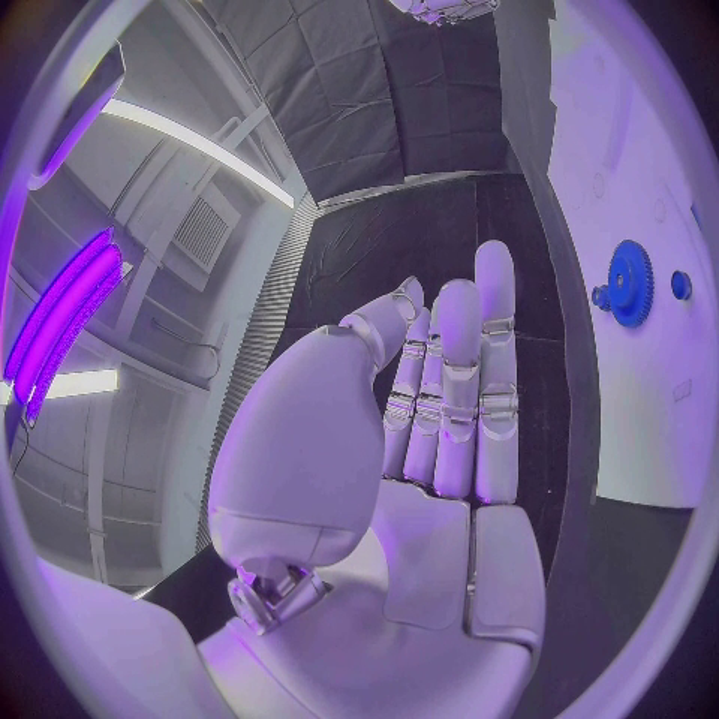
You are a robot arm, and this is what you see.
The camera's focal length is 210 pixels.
The point at (478, 228) has a depth from the camera of 84 cm.
From the camera's viewpoint, the farther of the point at (330, 204) and the point at (375, 170) is the point at (330, 204).
The camera sees the point at (345, 156) at a depth of 97 cm.
The point at (435, 276) appears at a camera distance of 86 cm.
The distance between the lens and the point at (270, 273) is 144 cm.
